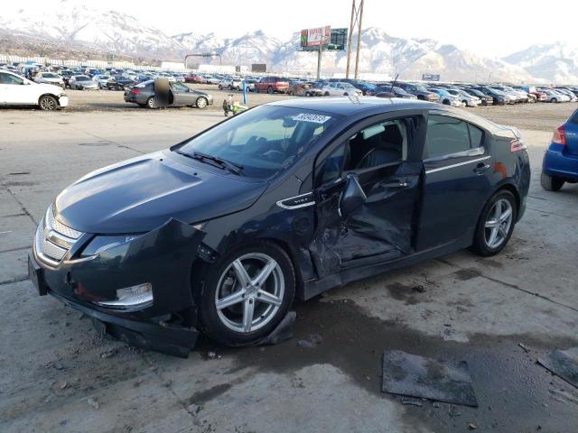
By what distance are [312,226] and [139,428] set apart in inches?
65.3

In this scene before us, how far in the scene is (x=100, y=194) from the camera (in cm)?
351

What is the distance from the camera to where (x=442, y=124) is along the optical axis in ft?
14.9

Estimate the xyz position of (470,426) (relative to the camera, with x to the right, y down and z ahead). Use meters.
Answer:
(0.97, 1.12, 2.75)

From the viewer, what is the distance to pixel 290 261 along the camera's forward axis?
3494 mm

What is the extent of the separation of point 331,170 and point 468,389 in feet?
5.55

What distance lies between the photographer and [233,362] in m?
3.25

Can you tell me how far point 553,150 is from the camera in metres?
7.86

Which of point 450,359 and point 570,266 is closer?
point 450,359

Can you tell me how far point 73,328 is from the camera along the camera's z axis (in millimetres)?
3535

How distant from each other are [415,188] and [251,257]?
163 cm

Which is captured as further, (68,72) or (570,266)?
(68,72)

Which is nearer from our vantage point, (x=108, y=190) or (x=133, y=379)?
(x=133, y=379)

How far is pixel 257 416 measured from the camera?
9.03ft

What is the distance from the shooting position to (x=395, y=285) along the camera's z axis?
14.7ft

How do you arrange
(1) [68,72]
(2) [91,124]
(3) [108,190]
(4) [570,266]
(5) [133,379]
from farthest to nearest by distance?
1. (1) [68,72]
2. (2) [91,124]
3. (4) [570,266]
4. (3) [108,190]
5. (5) [133,379]

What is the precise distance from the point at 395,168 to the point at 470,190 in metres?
0.95

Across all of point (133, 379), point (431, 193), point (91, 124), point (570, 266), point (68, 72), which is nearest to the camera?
point (133, 379)

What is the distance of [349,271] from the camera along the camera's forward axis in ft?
12.8

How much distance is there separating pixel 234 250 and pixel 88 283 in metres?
0.86

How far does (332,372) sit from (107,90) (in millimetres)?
44734

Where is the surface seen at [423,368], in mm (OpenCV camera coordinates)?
(846, 960, 3256)

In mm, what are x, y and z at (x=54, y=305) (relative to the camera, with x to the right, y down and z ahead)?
(-1748, 663, 3850)
